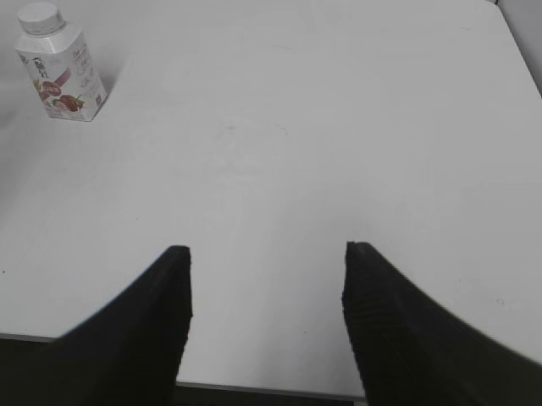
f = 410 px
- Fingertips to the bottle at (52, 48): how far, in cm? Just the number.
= 36.9
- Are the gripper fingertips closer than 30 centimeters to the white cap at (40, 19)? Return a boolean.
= False
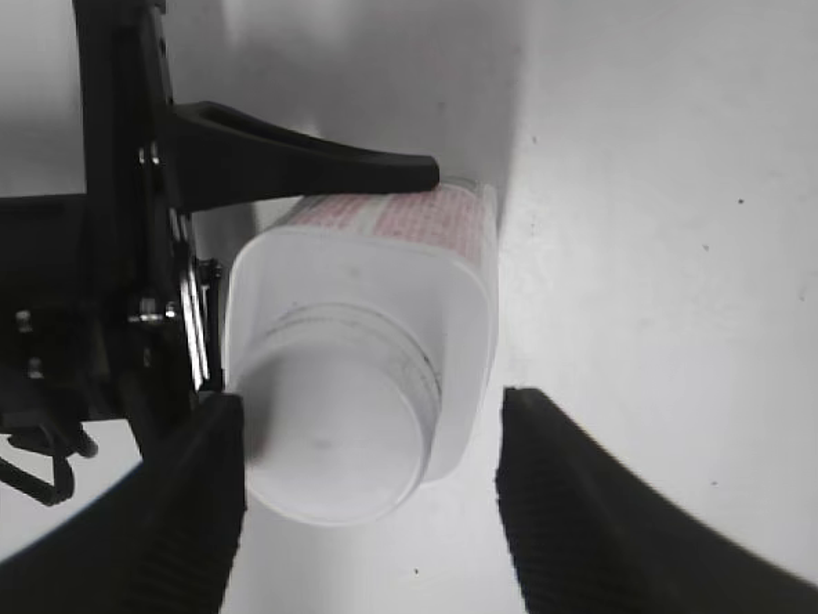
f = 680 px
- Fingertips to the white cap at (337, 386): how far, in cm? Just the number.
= 1.7
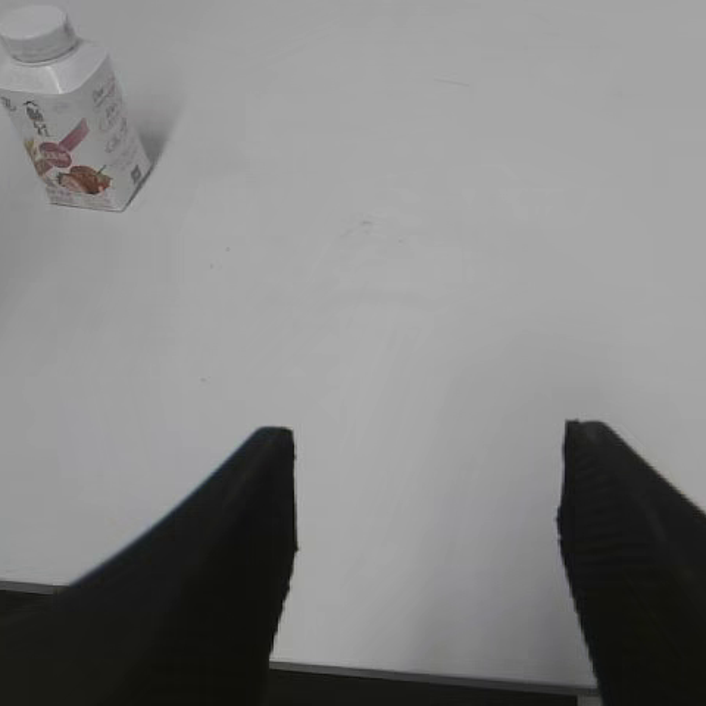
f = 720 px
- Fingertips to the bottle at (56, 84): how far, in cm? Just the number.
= 36.9
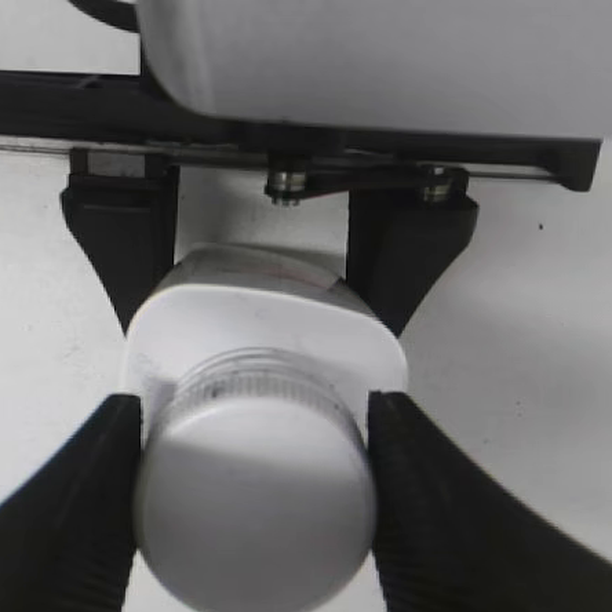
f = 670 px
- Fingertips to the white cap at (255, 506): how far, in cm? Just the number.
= 1.8
